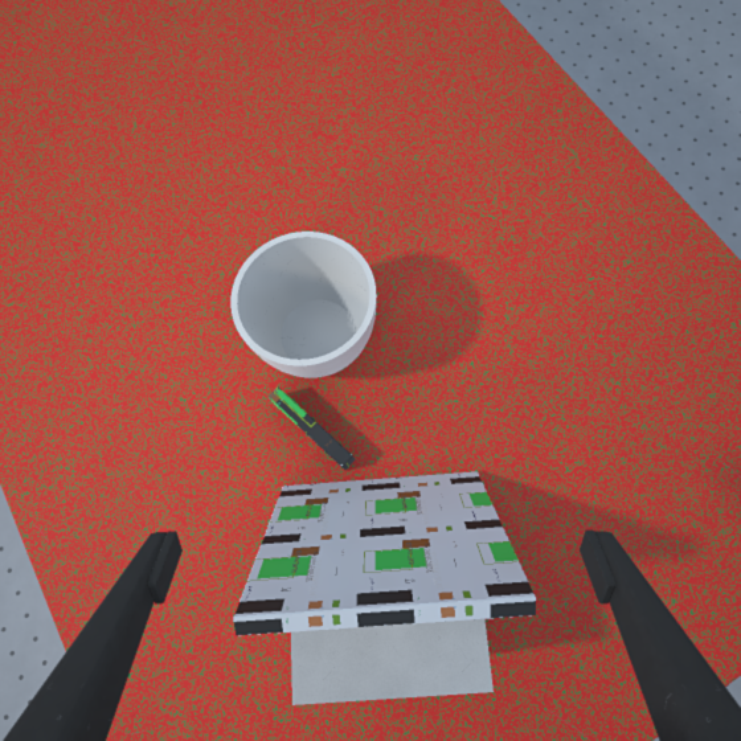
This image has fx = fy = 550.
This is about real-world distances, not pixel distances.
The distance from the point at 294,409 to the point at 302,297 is 8.4 centimeters.
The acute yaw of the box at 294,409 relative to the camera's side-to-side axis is 43 deg.
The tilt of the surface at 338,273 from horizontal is 78 deg.
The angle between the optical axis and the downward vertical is 17 deg.
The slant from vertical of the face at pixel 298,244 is 3 deg.
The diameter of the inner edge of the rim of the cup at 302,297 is 7.9 centimeters.
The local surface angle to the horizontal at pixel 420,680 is 0 deg.
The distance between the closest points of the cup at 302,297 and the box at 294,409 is 1.2 centimeters.
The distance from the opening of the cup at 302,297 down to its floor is 6.4 centimeters.
